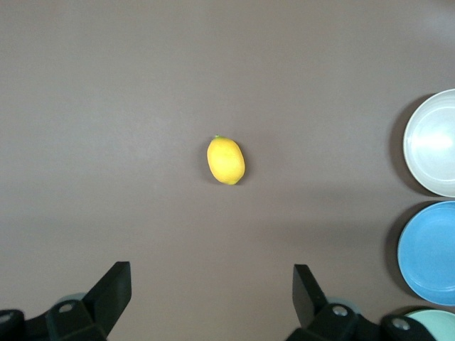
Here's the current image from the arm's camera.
The lemon at pixel x=225, y=158 lies at a distance from the blue plate at pixel x=427, y=239 of about 416 mm.
The span of the lemon at pixel x=225, y=158 along its longest direction is 90 mm.
In reality, the lemon at pixel x=225, y=158 is 61 mm wide.
